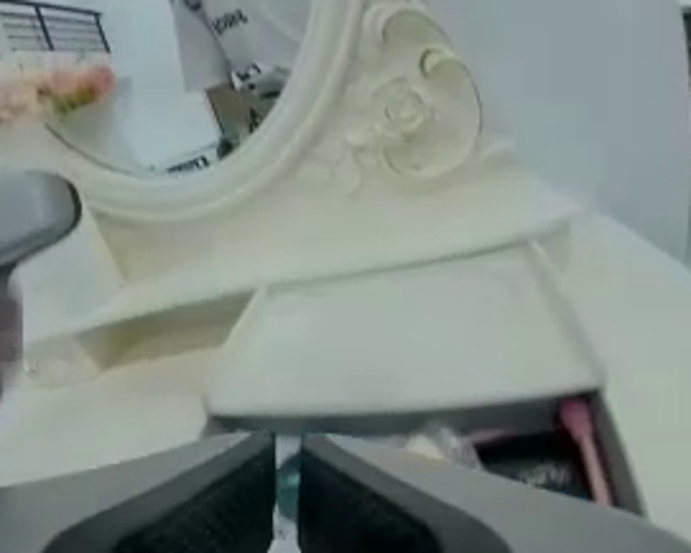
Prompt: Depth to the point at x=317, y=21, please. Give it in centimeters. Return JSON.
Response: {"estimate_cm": 33.8}

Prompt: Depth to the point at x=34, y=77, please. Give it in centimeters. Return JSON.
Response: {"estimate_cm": 31.8}

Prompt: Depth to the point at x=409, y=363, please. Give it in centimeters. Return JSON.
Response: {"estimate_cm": 23.8}

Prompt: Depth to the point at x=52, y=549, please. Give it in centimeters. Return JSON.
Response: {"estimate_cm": 4.3}

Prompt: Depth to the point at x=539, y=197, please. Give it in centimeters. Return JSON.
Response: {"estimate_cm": 34.8}

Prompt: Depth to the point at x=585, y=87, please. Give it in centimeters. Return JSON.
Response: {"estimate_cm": 38.7}

